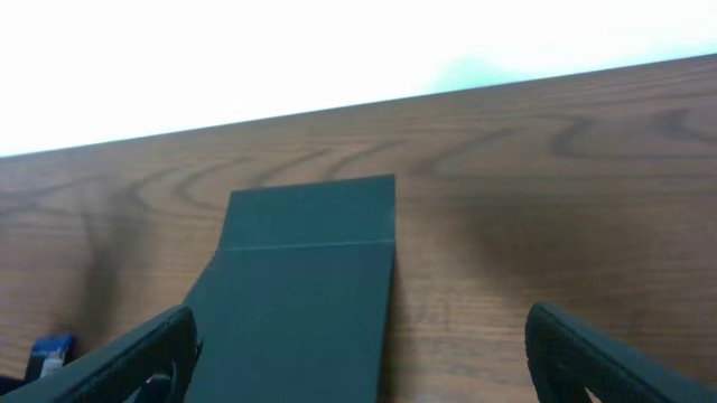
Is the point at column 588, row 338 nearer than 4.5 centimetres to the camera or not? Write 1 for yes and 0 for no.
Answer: 0
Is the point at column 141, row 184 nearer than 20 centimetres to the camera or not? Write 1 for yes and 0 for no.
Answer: 0
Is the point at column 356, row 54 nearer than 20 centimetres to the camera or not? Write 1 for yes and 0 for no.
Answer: 0
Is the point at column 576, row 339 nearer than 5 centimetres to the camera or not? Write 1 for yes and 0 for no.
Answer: 0
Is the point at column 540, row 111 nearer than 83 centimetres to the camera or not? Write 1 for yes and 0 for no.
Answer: 1
